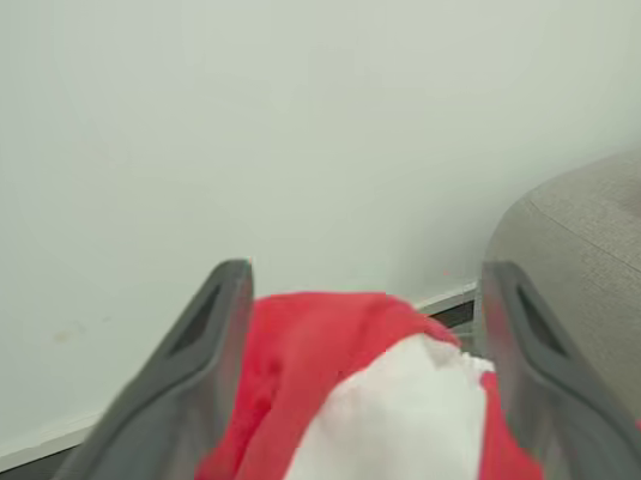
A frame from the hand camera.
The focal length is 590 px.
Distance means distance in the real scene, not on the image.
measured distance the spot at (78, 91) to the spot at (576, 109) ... 63cm
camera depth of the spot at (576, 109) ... 79cm
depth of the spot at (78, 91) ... 50cm
